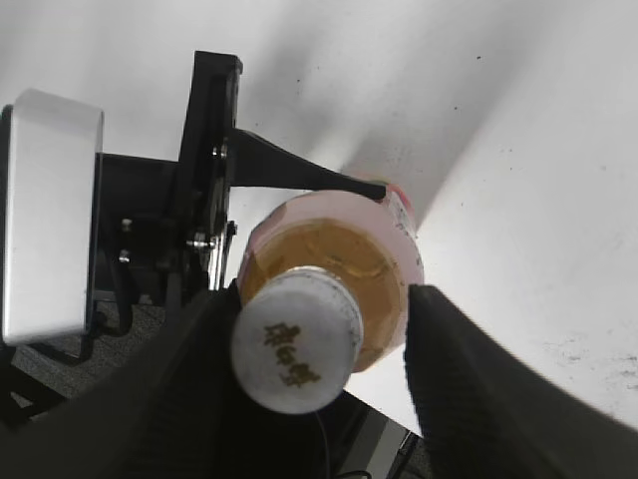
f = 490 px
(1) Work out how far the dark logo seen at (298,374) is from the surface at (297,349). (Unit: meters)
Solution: Looks like 0.006 m.
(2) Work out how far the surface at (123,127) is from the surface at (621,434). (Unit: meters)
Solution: Looks like 0.352 m.
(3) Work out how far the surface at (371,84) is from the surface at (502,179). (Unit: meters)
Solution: Looks like 0.100 m.
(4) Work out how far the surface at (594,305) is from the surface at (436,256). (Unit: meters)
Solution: Looks like 0.096 m.
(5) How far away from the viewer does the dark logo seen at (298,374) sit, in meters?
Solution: Maybe 0.107 m.
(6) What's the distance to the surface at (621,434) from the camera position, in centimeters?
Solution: Around 6.4 cm.
